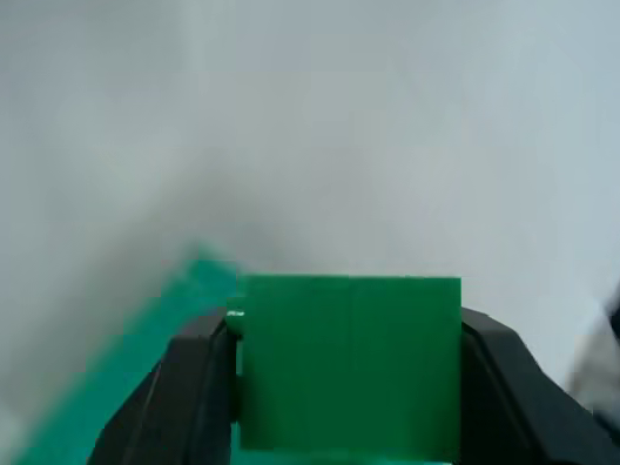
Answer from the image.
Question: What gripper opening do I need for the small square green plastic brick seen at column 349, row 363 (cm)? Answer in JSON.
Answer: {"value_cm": 3.8}

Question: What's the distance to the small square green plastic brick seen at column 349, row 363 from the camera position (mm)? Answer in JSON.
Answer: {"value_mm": 82}

